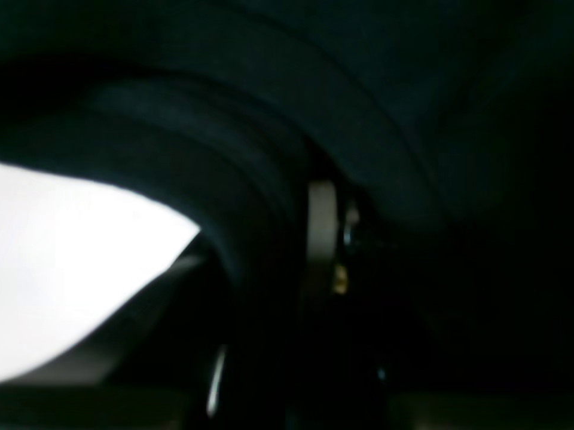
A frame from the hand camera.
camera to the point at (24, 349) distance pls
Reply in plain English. The estimated depth of the point at (24, 349) from the camera is 4.8 in.
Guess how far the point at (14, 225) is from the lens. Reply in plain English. The photo places the point at (14, 225) at a depth of 4.6 in.
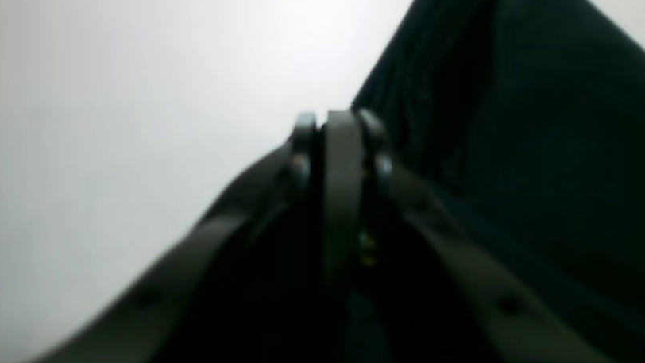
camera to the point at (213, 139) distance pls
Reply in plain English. The estimated depth of the point at (213, 139) from the camera is 5.1 in.
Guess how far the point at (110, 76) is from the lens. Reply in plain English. The photo places the point at (110, 76) at a depth of 5.0 in.
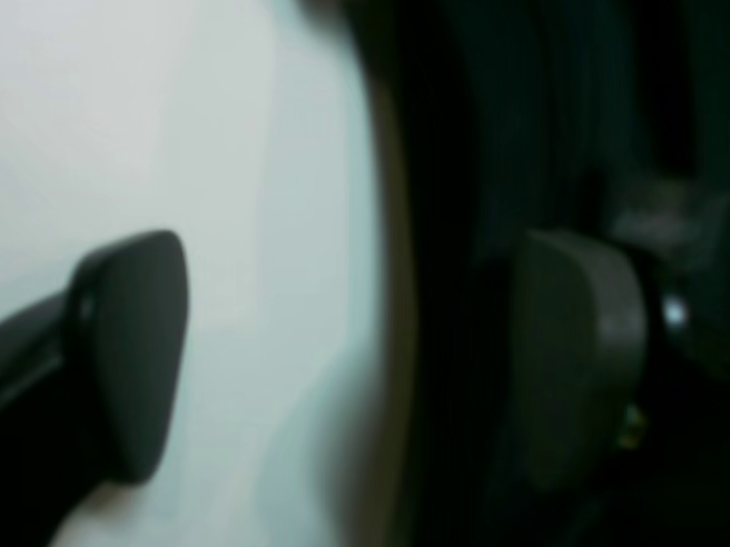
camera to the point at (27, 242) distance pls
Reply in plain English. The estimated depth of the point at (27, 242) from the camera is 4.2 in.
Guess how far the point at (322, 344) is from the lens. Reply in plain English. The photo places the point at (322, 344) at a depth of 5.6 in.
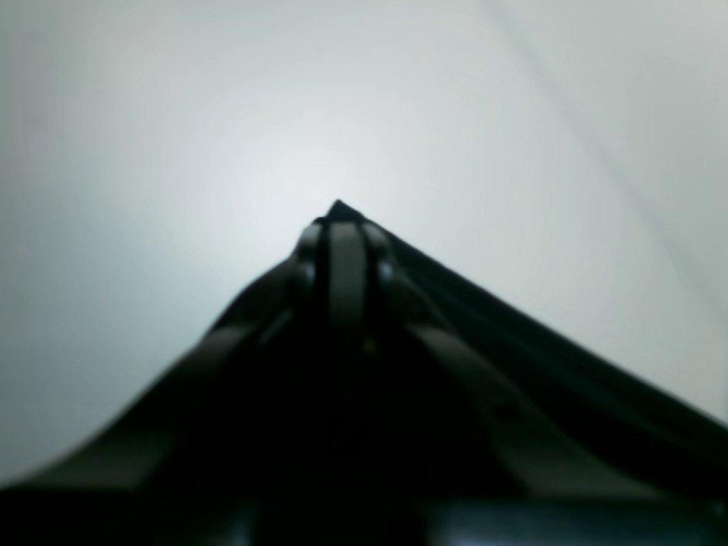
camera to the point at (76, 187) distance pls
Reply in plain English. The estimated depth of the point at (76, 187) from the camera is 7.2 in.
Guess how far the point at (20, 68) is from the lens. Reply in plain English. The photo places the point at (20, 68) at a depth of 7.4 in.
